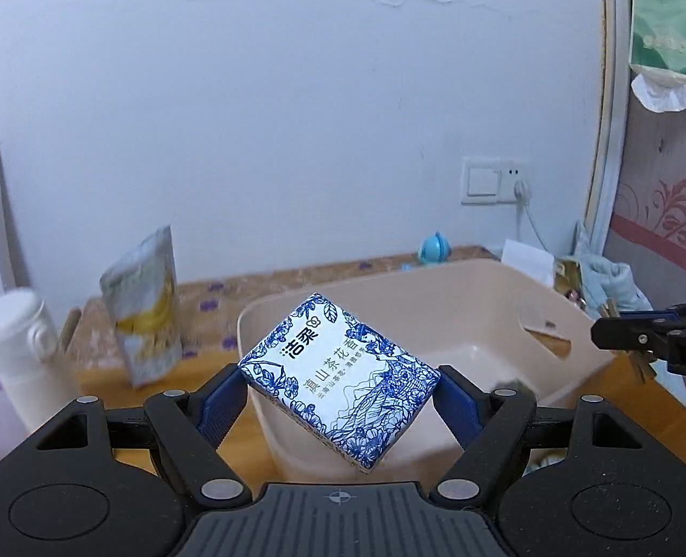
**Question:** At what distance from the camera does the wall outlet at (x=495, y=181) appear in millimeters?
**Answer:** 723

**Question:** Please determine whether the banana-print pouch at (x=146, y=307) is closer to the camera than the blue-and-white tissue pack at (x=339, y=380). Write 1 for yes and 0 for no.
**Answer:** 0

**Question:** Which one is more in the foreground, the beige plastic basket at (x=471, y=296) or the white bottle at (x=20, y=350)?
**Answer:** white bottle

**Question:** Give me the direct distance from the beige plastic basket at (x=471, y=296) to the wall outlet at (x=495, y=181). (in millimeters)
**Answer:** 381

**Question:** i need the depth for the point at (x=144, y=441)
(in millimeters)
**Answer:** 86

